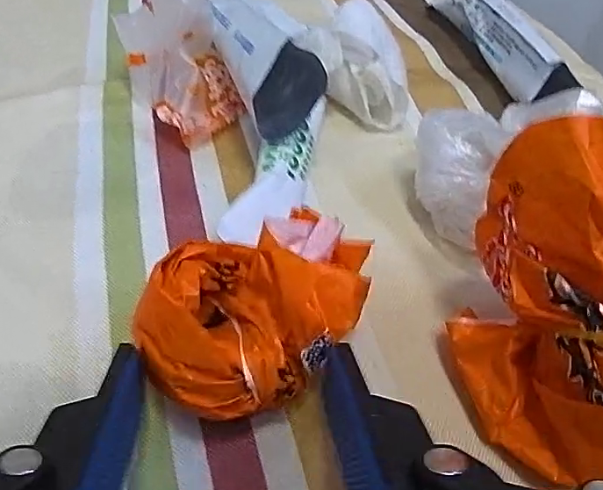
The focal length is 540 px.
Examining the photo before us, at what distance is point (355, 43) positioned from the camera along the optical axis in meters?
0.195

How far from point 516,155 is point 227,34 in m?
0.117

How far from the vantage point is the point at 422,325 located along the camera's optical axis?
5.89 inches

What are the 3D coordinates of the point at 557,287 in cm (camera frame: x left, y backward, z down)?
(-5.7, -11.0, 1.0)

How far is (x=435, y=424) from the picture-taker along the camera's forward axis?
130mm

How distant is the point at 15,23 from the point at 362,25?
0.200m

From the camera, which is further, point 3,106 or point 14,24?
point 14,24

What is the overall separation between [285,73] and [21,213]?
9.8 centimetres

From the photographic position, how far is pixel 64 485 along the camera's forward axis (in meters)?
0.073

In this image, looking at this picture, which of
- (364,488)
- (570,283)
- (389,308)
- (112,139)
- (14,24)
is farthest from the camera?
(14,24)

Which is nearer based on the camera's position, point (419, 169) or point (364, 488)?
point (364, 488)

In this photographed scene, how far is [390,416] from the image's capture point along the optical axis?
9.7cm

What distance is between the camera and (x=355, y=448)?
3.69 inches

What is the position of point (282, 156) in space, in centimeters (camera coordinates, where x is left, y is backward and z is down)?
(0.6, -17.0, -2.8)

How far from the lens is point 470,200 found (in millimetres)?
157

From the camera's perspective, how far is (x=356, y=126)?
208 millimetres

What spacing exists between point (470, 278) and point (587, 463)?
0.233 ft

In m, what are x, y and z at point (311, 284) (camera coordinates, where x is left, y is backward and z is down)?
(-0.002, -0.121, 0.009)

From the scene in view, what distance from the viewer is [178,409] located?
0.127 metres

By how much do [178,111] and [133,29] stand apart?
0.144 ft

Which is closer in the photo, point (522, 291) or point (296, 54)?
point (522, 291)

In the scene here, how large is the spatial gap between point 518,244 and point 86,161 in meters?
0.146

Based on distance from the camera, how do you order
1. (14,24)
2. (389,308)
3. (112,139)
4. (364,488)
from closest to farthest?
(364,488) < (389,308) < (112,139) < (14,24)
